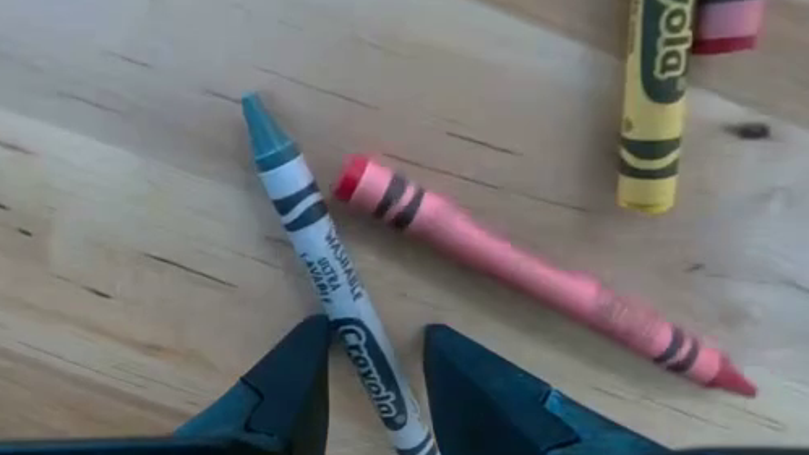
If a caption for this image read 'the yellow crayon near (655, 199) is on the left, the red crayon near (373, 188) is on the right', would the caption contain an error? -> yes
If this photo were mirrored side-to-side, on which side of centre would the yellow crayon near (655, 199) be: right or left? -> left
